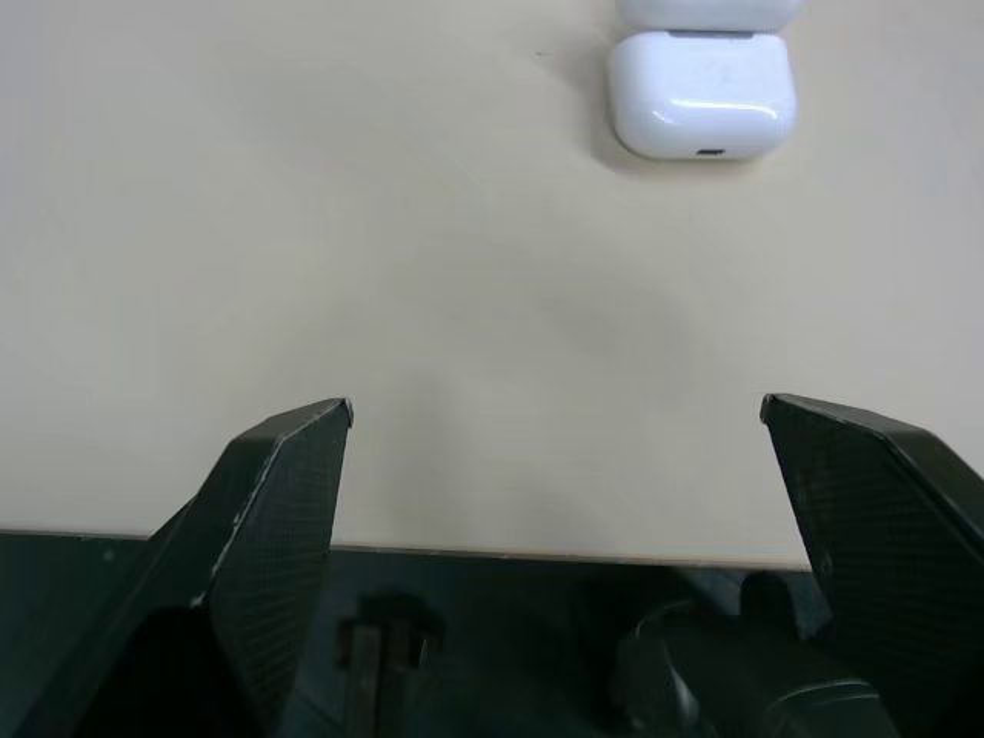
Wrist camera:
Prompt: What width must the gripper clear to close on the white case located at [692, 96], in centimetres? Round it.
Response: Something like 3 centimetres.

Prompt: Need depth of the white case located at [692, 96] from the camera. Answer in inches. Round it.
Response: 6 inches.

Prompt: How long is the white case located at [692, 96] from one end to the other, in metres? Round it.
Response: Approximately 0.05 metres.

